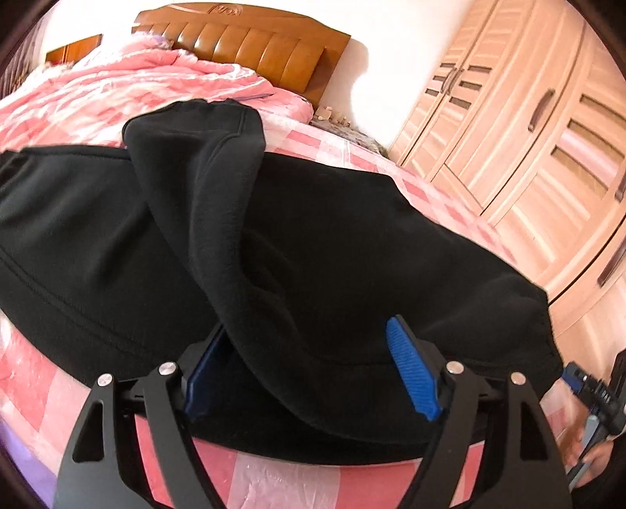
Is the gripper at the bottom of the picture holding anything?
No, its jaws are open
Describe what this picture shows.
A black garment that looks like a pair of pants is spread on a bed with pink checked bedding, with an open gripper in front, a wooden headboard behind, and wardrobe doors and part of a second hand-held gripper on the right.
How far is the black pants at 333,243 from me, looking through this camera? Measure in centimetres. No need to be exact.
20
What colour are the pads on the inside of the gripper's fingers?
The pads are blue.
